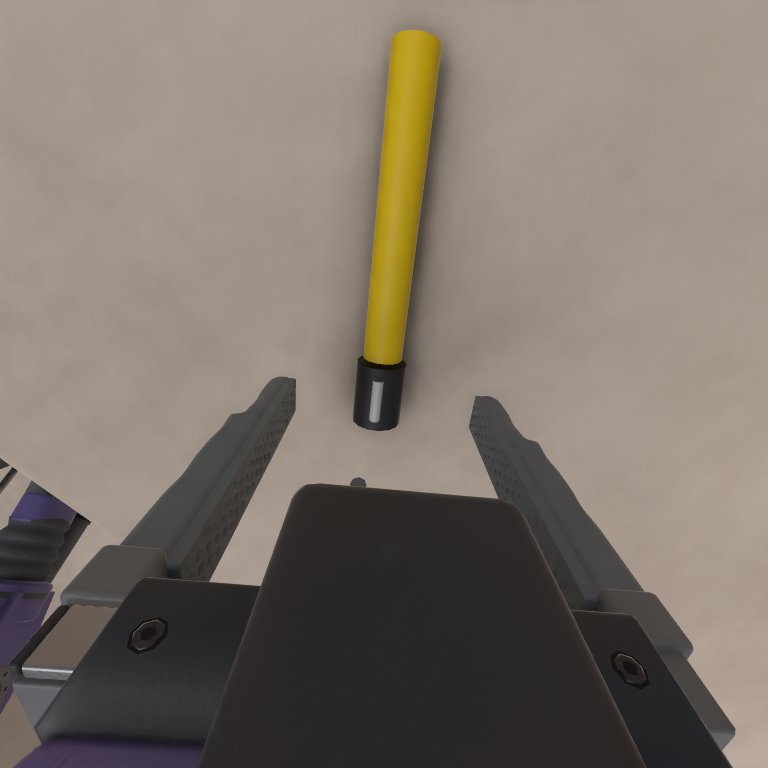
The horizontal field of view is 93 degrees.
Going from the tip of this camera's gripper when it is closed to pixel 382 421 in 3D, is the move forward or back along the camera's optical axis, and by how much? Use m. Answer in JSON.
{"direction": "forward", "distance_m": 0.022}

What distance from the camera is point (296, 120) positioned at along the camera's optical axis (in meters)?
0.162

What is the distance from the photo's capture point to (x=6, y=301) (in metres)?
0.193

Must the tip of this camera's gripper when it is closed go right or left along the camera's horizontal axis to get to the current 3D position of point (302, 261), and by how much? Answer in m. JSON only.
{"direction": "left", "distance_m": 0.042}

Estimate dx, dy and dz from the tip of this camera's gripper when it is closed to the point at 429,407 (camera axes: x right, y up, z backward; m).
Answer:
(0.027, -0.005, -0.048)

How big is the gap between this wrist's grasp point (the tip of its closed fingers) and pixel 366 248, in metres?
0.078

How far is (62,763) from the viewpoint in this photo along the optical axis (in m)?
0.037

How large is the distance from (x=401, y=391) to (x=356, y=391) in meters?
0.024

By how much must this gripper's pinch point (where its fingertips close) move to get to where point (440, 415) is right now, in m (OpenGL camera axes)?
(0.033, -0.010, -0.050)

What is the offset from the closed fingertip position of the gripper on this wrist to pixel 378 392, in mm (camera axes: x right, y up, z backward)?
(-3, 5, -13)

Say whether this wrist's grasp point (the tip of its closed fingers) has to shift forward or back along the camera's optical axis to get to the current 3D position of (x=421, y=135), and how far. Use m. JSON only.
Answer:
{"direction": "back", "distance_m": 0.020}

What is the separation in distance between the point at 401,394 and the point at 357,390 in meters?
0.023

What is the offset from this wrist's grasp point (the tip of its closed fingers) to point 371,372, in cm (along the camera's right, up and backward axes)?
(-0.6, 1.5, -1.3)

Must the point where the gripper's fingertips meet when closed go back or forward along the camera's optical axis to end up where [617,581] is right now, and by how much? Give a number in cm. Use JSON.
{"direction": "back", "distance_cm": 9.1}

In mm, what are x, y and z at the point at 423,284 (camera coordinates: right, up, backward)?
(20, 51, -189)

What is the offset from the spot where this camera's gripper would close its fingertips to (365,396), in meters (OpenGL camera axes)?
(-0.010, 0.002, -0.019)

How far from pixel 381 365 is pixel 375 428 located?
0.033m

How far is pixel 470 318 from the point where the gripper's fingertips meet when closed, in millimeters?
69

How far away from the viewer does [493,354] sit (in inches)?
8.00

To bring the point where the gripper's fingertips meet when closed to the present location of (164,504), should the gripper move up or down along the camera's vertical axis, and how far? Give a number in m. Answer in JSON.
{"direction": "down", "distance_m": 0.019}
